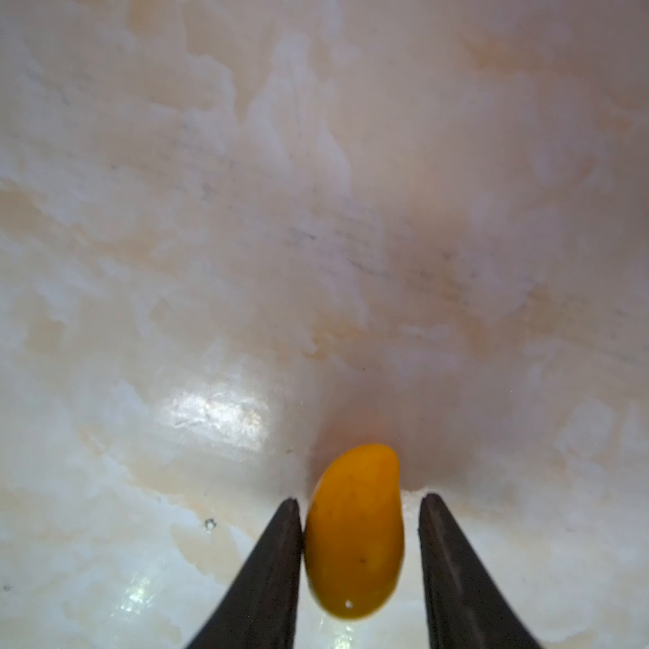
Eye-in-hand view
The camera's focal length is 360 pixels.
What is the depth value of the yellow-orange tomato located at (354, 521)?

Its depth is about 8.3 centimetres.

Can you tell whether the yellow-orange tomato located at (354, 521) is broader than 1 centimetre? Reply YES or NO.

YES

